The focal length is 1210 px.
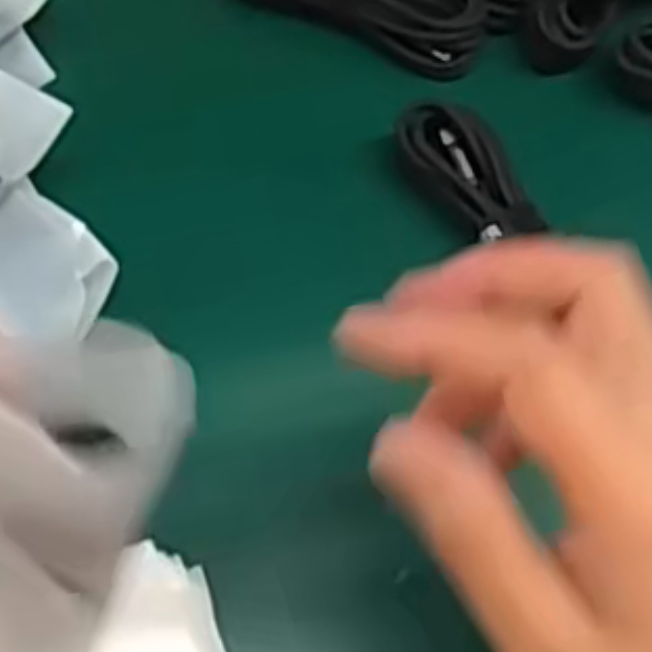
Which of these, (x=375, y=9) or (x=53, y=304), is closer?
(x=53, y=304)

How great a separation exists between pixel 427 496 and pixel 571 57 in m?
0.263

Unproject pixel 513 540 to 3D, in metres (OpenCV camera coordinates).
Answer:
(0.041, 0.047, 0.278)

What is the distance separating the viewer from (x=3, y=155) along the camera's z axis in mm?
407

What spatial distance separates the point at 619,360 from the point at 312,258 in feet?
0.899

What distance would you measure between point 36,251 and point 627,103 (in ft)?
0.799

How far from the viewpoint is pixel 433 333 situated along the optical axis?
0.278 metres

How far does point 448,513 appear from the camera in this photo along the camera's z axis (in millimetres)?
279

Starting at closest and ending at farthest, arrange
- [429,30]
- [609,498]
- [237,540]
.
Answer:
[609,498], [429,30], [237,540]

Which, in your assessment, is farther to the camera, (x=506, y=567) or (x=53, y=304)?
(x=53, y=304)

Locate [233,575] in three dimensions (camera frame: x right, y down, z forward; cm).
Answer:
(-4.0, 10.6, 52.6)

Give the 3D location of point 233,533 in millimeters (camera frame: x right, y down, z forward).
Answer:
(-41, 89, 531)

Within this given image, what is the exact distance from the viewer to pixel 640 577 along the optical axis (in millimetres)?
266

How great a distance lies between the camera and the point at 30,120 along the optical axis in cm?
41.0

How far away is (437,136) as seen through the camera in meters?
0.459

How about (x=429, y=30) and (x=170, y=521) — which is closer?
(x=429, y=30)

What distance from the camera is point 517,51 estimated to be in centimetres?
49.1

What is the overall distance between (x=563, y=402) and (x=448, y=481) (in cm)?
3.2

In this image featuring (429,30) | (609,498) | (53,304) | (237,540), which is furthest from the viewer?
(237,540)

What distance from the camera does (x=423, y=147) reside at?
444 mm

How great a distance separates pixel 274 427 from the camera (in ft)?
1.784

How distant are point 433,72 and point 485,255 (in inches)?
7.76

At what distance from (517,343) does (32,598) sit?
140 millimetres
